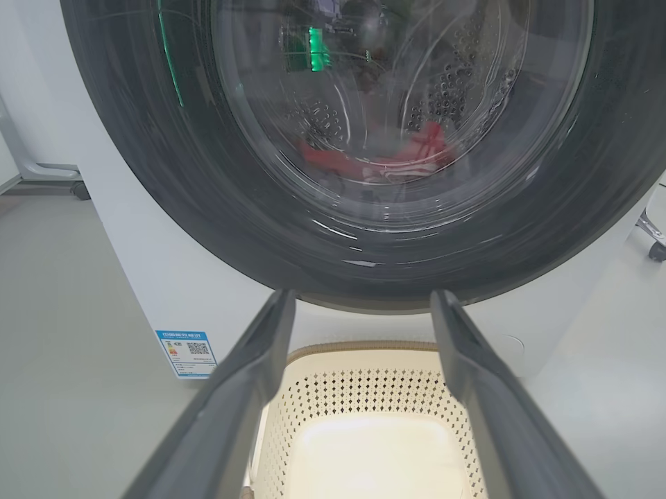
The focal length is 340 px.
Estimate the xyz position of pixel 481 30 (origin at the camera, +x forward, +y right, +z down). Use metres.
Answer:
(0.271, 0.127, -0.188)

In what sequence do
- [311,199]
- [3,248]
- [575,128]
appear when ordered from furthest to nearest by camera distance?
[3,248] > [311,199] > [575,128]

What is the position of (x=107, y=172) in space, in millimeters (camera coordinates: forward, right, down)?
(312, -197, -68)

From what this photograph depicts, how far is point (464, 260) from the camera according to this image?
31.0 centimetres

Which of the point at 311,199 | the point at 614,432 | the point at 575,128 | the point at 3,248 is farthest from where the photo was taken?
the point at 3,248

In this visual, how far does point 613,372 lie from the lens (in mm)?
536

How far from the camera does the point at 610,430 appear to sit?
458 mm

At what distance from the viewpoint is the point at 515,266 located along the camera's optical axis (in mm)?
304

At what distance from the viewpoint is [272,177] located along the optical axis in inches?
12.38

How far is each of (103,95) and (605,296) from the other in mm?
899

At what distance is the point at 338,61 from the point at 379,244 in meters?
0.17

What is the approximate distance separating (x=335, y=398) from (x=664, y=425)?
51.3cm

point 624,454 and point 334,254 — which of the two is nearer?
point 334,254

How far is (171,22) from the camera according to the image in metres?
0.23

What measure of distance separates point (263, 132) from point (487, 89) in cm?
21.1

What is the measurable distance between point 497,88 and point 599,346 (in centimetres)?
55.8

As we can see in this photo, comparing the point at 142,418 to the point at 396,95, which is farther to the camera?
the point at 142,418

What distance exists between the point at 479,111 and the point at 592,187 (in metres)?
0.12

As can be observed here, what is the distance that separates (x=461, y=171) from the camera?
33.9cm

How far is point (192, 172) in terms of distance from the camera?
0.908ft

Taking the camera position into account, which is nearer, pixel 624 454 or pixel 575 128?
pixel 575 128

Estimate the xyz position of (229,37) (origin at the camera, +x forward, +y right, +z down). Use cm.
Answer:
(25.7, -7.7, -16.1)

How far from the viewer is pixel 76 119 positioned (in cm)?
28.3
